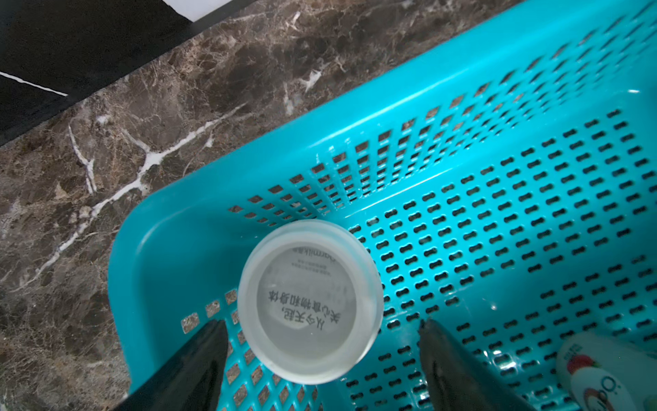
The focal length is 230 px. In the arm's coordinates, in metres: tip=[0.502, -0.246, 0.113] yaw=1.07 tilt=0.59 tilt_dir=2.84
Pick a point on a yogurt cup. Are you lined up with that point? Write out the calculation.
Yogurt cup: pixel (311, 291)
Where the gripper would land: (326, 317)
Offset right in the image ≈ -0.008 m
Offset up in the image ≈ 0.010 m
Image right, in the arm's axes = (cos(yaw), sin(yaw)) = (cos(1.07), sin(1.07)) = (0.480, 0.877)
Image up, in the arm's axes = (-sin(yaw), cos(yaw)) = (-0.877, 0.480)
Move = offset right · image right + offset up · image up = -0.008 · (0.480, 0.877) + 0.010 · (-0.877, 0.480) = (-0.013, -0.002) m
Goal = tip + move = (0.502, -0.246) + (-0.013, -0.002) = (0.489, -0.248) m
Length of the move = √((-0.013)² + (-0.002)²) = 0.013 m
Lined up (within 0.02 m)? 0.013 < 0.02, so yes
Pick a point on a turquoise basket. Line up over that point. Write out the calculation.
Turquoise basket: pixel (480, 163)
Where the gripper would land: (326, 317)
Offset right in the image ≈ 0.107 m
Offset up in the image ≈ 0.082 m
Image right, in the arm's axes = (cos(yaw), sin(yaw)) = (cos(1.07), sin(1.07)) = (0.480, 0.877)
Image up, in the arm's axes = (-sin(yaw), cos(yaw)) = (-0.877, 0.480)
Move = offset right · image right + offset up · image up = 0.107 · (0.480, 0.877) + 0.082 · (-0.877, 0.480) = (-0.021, 0.133) m
Goal = tip + move = (0.502, -0.246) + (-0.021, 0.133) = (0.481, -0.113) m
Length of the move = √((-0.021)² + 0.133²) = 0.135 m
Lined up already (within 0.02 m)? 0.135 ≥ 0.02, so no
